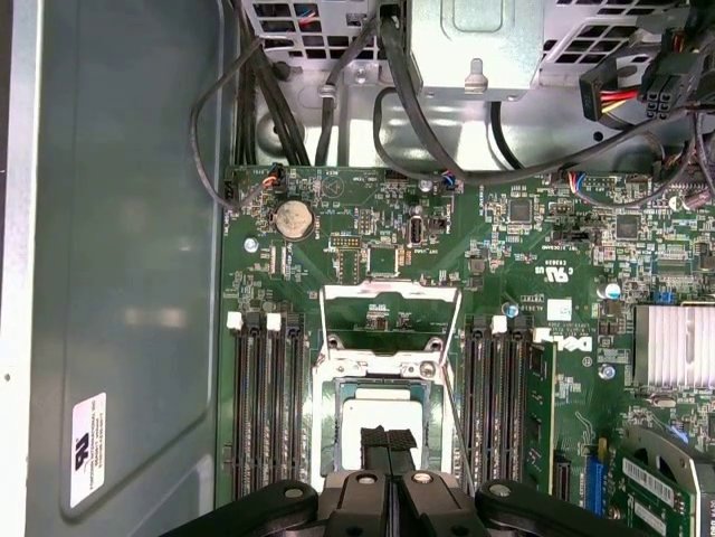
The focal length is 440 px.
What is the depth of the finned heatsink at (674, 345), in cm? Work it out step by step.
True size ≈ 4.2 cm
Opposite edges: (674, 307), (674, 388)
Apparent size = 388 - 307 = 81 px
Distance = focal length * true size / apparent size = 440 * 4.2 / 81 = 22.8 cm
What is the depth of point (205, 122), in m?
0.220
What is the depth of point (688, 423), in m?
0.234
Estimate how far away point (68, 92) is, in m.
0.117
